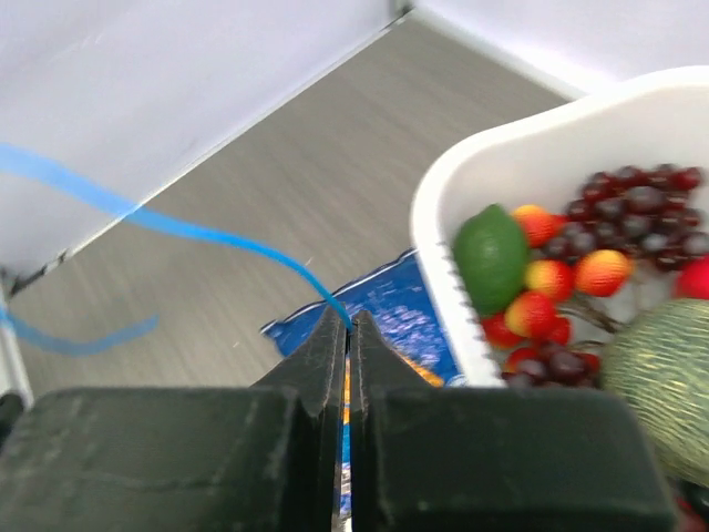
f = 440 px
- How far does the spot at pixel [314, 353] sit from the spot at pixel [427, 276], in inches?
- 7.6 inches
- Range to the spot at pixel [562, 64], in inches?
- 21.3 inches
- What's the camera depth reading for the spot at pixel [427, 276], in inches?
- 11.2 inches
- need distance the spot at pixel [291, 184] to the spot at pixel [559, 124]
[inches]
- 12.5 inches
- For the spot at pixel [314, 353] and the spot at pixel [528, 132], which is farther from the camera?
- the spot at pixel [528, 132]
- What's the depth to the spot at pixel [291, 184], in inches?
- 21.5 inches
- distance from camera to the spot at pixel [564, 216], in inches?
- 15.1 inches
